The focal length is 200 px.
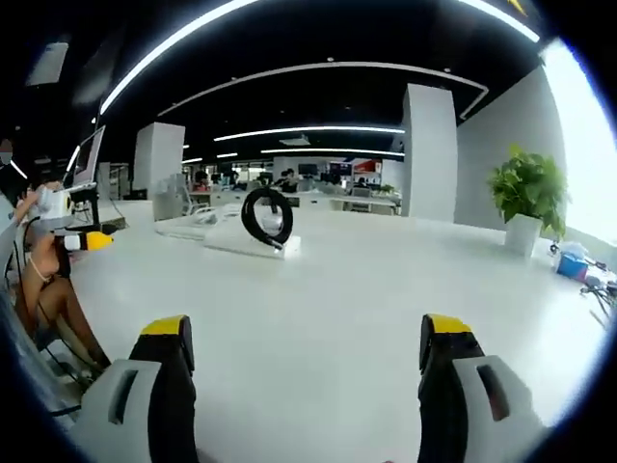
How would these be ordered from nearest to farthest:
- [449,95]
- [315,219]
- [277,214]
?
1. [277,214]
2. [315,219]
3. [449,95]

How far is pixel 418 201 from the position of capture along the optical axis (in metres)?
2.59

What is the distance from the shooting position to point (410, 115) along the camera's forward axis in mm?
2422

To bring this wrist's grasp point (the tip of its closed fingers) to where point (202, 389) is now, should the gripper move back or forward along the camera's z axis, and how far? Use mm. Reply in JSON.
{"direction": "back", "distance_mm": 31}

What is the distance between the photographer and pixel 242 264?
1.128ft

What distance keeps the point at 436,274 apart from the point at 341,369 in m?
0.28

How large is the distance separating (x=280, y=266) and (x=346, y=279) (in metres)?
0.12

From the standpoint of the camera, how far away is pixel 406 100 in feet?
8.22

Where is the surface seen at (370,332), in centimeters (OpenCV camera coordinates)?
(6.2, 9.8, 17.4)

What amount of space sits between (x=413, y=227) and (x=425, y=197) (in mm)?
2216

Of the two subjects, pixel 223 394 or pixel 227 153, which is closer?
pixel 223 394

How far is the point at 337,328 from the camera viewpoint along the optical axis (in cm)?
18.3

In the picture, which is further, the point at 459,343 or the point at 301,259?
the point at 301,259

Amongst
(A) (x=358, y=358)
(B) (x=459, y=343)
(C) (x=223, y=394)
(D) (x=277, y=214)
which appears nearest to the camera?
(B) (x=459, y=343)

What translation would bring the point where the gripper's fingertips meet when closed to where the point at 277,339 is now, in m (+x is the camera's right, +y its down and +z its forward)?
(-0.038, 0.042, 0.036)

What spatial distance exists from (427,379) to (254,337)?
14.8 centimetres

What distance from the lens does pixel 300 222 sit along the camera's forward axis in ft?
2.51

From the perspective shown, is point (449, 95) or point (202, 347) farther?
point (449, 95)

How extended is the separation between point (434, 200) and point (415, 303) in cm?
291.1

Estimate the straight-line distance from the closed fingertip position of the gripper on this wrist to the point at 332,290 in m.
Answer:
0.14

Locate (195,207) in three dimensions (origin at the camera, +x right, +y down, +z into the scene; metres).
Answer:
(-1.836, -0.385, 2.989)

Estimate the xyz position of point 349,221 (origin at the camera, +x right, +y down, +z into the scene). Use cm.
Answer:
(17.8, -4.1, 83.6)

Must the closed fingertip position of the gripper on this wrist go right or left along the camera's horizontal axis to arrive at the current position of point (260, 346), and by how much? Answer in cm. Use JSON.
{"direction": "left", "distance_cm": 5.1}

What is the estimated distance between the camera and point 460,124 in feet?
8.51

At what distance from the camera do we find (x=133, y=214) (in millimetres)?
1564

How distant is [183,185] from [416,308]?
3.96m

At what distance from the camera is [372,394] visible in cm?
10.1
